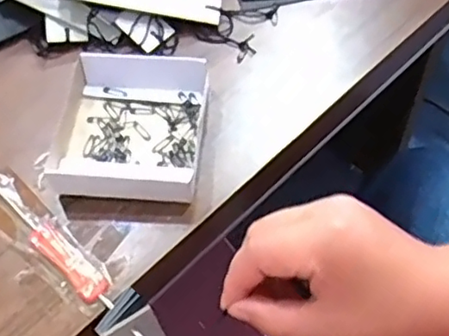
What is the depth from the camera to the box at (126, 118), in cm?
43.6
